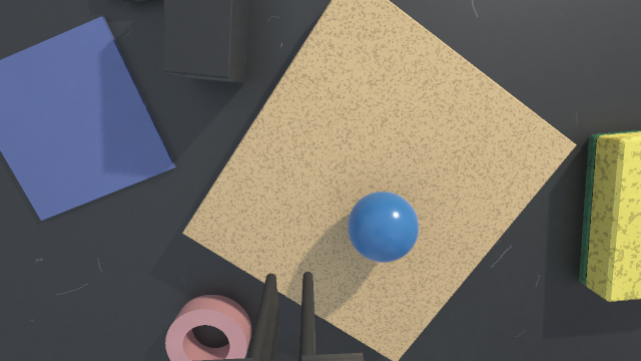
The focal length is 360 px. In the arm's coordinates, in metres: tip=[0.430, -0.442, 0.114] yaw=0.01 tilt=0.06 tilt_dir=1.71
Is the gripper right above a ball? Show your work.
Ball: at (383, 227)
Spot straight below the gripper: (301, 211)
Offset right in the image ~ 0.043 m
Offset up in the image ~ 0.002 m
Image right, in the arm's axes = (cos(yaw), sin(yaw)) = (cos(0.01), sin(0.01)) = (1.000, 0.010)
Image up, in the arm's axes = (-sin(yaw), cos(yaw)) = (-0.010, 1.000)
Move = offset right * image right + offset up * image up = 0.043 * (1.000, 0.010) + 0.002 * (-0.010, 1.000) = (0.043, 0.002) m
Target = tip + move = (0.430, -0.442) + (0.043, 0.002) = (0.473, -0.440) m
Length of the move = sqrt(0.043**2 + 0.002**2) = 0.043 m
Lined up (within 0.02 m)? 0.043 >= 0.02, so no
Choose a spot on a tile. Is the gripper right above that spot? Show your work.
Tile: at (76, 120)
Spot straight below the gripper: (301, 211)
Offset right in the image ~ -0.141 m
Offset up in the image ~ 0.059 m
Image right, in the arm's axes = (cos(yaw), sin(yaw)) = (cos(0.01), sin(0.01)) = (1.000, 0.010)
Image up, in the arm's axes = (-sin(yaw), cos(yaw)) = (-0.010, 1.000)
Move = offset right * image right + offset up * image up = -0.141 * (1.000, 0.010) + 0.059 * (-0.010, 1.000) = (-0.142, 0.058) m
Target = tip + move = (0.430, -0.442) + (-0.142, 0.058) = (0.288, -0.384) m
Length of the move = sqrt((-0.142)**2 + 0.058**2) = 0.153 m
Lined up (within 0.02 m)? 0.153 >= 0.02, so no
